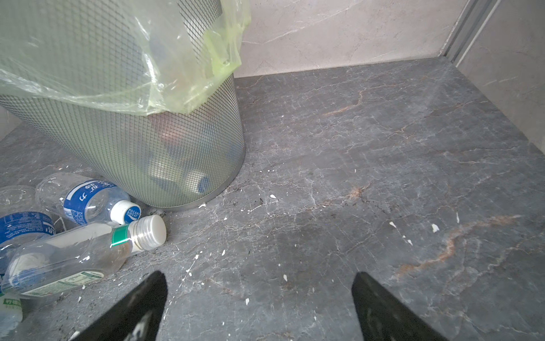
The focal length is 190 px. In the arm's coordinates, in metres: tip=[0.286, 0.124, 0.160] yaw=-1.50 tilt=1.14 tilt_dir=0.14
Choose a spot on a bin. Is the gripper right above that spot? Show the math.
Bin: pixel (176, 148)
Spot straight below the gripper: (277, 307)
Error right in the picture ≈ -0.099 m
Error up in the picture ≈ 0.134 m
Picture right, in the arm's axes = (cos(yaw), sin(yaw)) = (cos(-1.50), sin(-1.50)) = (0.071, -0.997)
Picture up, in the arm's axes = (-sin(yaw), cos(yaw)) = (0.997, 0.071)
Move = error right × picture right + error up × picture up = -0.099 × (0.071, -0.997) + 0.134 × (0.997, 0.071) = (0.127, 0.108) m
Target = tip + move = (0.286, 0.124) + (0.127, 0.108) = (0.413, 0.232) m
Distance to move = √(0.127² + 0.108²) = 0.167 m
Lined up (within 0.02 m)? 0.167 ≥ 0.02, so no
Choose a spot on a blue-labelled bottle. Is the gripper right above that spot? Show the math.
Blue-labelled bottle: pixel (88, 199)
Spot straight below the gripper: (277, 307)
Error right in the picture ≈ -0.244 m
Error up in the picture ≈ 0.113 m
Picture right, in the arm's axes = (cos(yaw), sin(yaw)) = (cos(-1.50), sin(-1.50)) = (0.071, -0.997)
Picture up, in the arm's axes = (-sin(yaw), cos(yaw)) = (0.997, 0.071)
Move = error right × picture right + error up × picture up = -0.244 × (0.071, -0.997) + 0.113 × (0.997, 0.071) = (0.095, 0.251) m
Target = tip + move = (0.286, 0.124) + (0.095, 0.251) = (0.381, 0.375) m
Distance to move = √(0.095² + 0.251²) = 0.268 m
Lined up (within 0.02 m)? 0.268 ≥ 0.02, so no
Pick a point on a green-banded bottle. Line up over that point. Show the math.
Green-banded bottle: pixel (74, 253)
Spot straight below the gripper: (277, 307)
Error right in the picture ≈ -0.231 m
Error up in the picture ≈ 0.048 m
Picture right, in the arm's axes = (cos(yaw), sin(yaw)) = (cos(-1.50), sin(-1.50)) = (0.071, -0.997)
Picture up, in the arm's axes = (-sin(yaw), cos(yaw)) = (0.997, 0.071)
Move = error right × picture right + error up × picture up = -0.231 × (0.071, -0.997) + 0.048 × (0.997, 0.071) = (0.031, 0.234) m
Target = tip + move = (0.286, 0.124) + (0.031, 0.234) = (0.317, 0.358) m
Distance to move = √(0.031² + 0.234²) = 0.236 m
Lined up already (within 0.02 m)? 0.236 ≥ 0.02, so no
